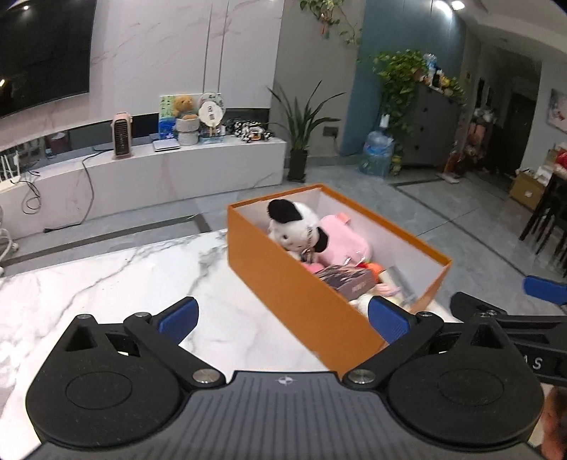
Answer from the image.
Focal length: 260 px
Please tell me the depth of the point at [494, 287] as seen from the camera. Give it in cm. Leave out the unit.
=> 110.4
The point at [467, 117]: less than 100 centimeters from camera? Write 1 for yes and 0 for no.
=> 0
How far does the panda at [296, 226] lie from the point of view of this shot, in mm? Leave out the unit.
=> 375
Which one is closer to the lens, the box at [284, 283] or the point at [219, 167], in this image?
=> box at [284, 283]
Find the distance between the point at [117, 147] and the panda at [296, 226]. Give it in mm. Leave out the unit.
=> 1208
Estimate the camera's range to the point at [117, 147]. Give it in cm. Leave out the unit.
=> 109.4
